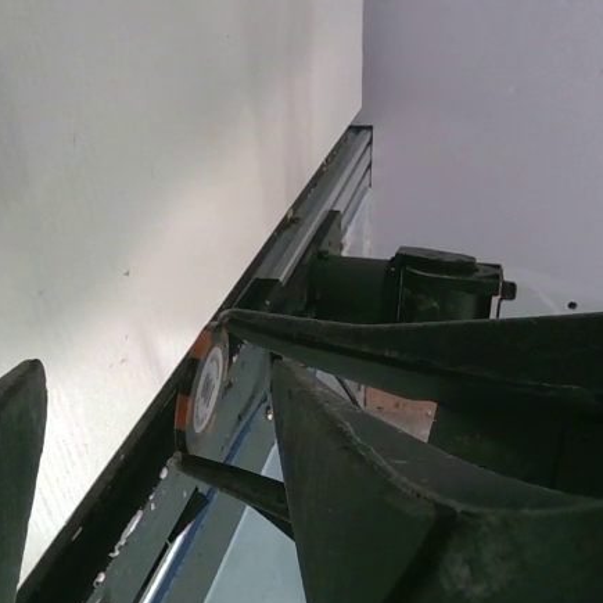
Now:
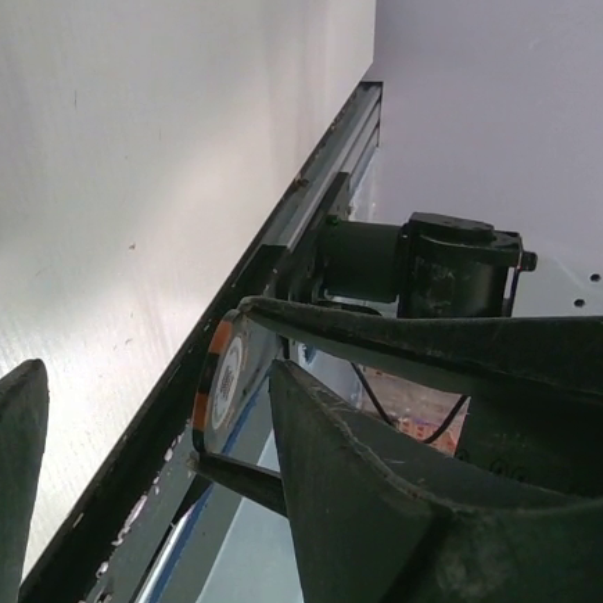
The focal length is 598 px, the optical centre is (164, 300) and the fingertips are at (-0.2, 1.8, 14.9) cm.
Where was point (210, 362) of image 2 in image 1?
[190, 367]
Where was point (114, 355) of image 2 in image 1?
[110, 373]
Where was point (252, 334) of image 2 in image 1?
[238, 352]
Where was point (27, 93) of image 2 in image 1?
[29, 133]
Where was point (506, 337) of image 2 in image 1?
[453, 337]
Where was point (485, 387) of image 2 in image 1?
[443, 389]
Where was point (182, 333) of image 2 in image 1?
[176, 357]
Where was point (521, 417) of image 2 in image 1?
[478, 419]
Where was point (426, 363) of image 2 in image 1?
[387, 365]
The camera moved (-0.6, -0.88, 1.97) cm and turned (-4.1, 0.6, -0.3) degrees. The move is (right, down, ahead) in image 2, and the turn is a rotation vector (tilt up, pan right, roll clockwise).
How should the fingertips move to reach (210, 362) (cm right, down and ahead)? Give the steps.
In image 1: (190, 367)
Lens distortion: small
Without the rotation = (190, 367) rotated by (4.1, -0.6, 0.3) degrees = (183, 324)
Shift in y = 324 − 362 = -38 px
Pixels from centre = 324 − 300 = 24 px
Depth = (focal length × move down − pixels from centre × move ahead) ÷ shift = (598 × (-0.88) − 24 × 1.97) ÷ (-38) = (-526.24 − 47.28) ÷ (-38) = -573.52 ÷ (-38) = 15.1 cm
Right of the camera = (x − centre x) × depth ÷ focal length = (210 − 164) × 15.1 ÷ 598 = 1.2 cm
Down from the camera = (y − centre y) × depth ÷ focal length = (362 − 300) × 15.1 ÷ 598 = 1.6 cm
Offset = (right, down, depth) − fingertips = (1.2, 1.6, 15.1) − (-0.2, 1.8, 14.9) = (1.4, -0.2, 0.2) cm
Between the fingers? yes
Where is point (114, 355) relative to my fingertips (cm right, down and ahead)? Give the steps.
In image 1: (110, 373)
Lens distortion: small
Without the rotation = (110, 373) rotated by (4.1, -0.6, 0.3) degrees = (104, 330)
Shift in y = 330 − 355 = -25 px
Pixels from centre = 330 − 300 = 30 px
Depth = (focal length × move down − pixels from centre × move ahead) ÷ shift = (598 × (-0.88) − 30 × 1.97) ÷ (-25) = (-526.24 − 59.1) ÷ (-25) = -585.34 ÷ (-25) = 23.4 cm
Right of the camera = (x − centre x) × depth ÷ focal length = (114 − 164) × 23.4 ÷ 598 = -2.0 cm
Down from the camera = (y − centre y) × depth ÷ focal length = (355 − 300) × 23.4 ÷ 598 = 2.2 cm
Offset = (right, down, depth) − fingertips = (-2.0, 2.2, 23.4) − (-0.2, 1.8, 14.9) = (-1.8, 0.4, 8.5) cm
Between the fingers? no
